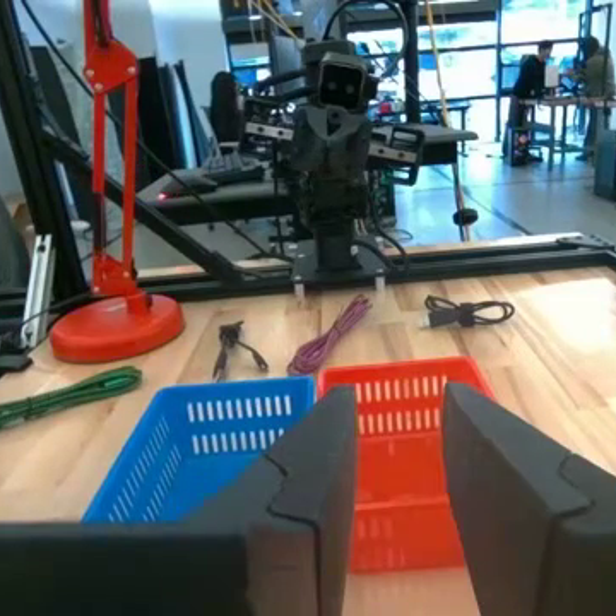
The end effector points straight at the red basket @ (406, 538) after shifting two centimetres to the right and sixteen centimetres down.
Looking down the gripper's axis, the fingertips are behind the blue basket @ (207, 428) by twenty-five centimetres.
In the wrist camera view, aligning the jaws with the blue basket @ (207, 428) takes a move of eleven centimetres to the left and sixteen centimetres down.
